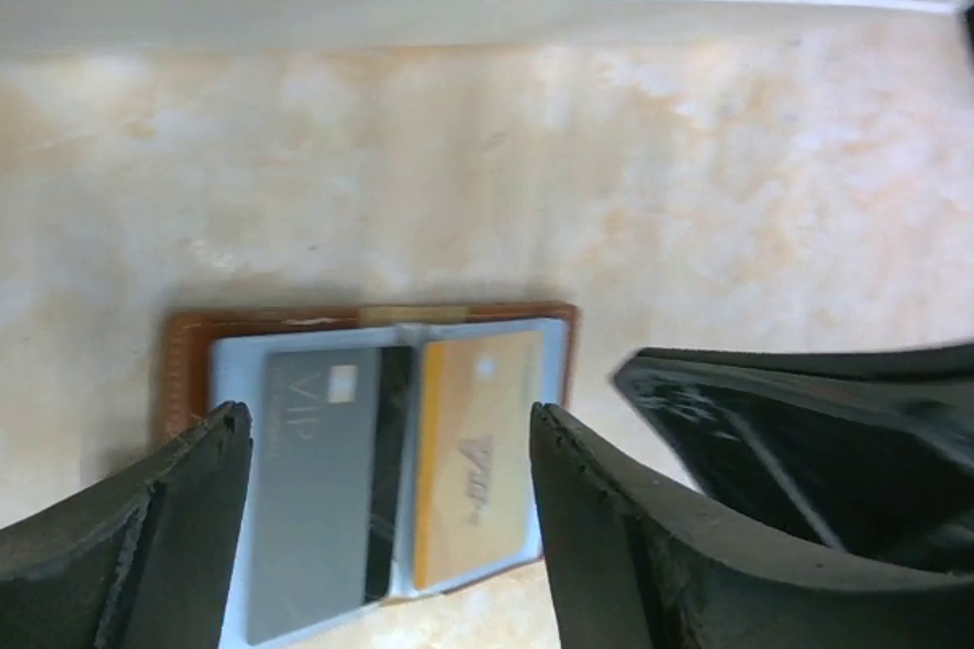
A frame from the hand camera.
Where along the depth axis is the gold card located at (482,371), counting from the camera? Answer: roughly 23 centimetres
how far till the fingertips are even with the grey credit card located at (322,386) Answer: roughly 3 centimetres
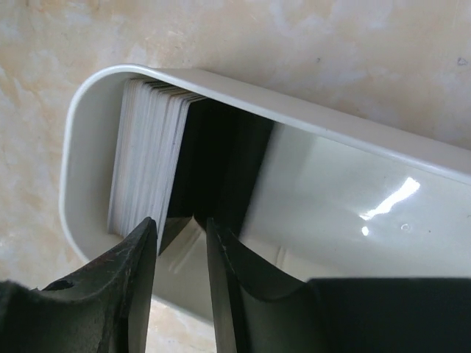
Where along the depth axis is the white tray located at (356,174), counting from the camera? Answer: roughly 18 centimetres
